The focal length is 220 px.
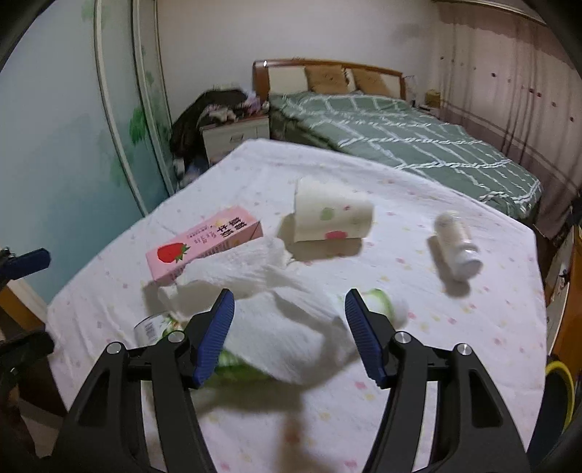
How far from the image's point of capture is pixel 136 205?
2.597 ft

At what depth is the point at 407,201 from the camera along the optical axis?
12.23 inches

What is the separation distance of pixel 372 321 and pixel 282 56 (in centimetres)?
243.8

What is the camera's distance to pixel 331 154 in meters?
0.39

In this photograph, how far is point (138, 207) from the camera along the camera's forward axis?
2.643 ft

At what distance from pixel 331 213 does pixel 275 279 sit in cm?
10.7

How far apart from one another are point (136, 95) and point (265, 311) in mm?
1492

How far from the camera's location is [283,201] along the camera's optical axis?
324 millimetres

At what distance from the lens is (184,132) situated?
63.73 inches

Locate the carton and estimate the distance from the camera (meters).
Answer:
(204, 247), 0.202 meters

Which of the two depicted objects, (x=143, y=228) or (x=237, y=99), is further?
(x=237, y=99)

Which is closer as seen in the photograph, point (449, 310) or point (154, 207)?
point (449, 310)

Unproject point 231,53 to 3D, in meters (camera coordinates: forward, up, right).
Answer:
(1.518, 1.743, -0.536)

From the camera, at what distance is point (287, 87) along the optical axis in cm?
184.9

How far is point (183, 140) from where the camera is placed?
1.62 metres

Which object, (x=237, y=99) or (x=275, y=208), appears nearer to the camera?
(x=275, y=208)

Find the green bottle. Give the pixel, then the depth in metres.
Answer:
(233, 364), 0.116 metres

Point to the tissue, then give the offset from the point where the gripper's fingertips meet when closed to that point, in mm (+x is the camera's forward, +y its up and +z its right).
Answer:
(269, 302), offset (9, -4, -13)

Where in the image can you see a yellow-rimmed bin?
[560, 378]

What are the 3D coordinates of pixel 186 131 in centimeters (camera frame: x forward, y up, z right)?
(161.7, 91.2, -87.6)

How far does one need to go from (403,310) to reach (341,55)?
2688mm
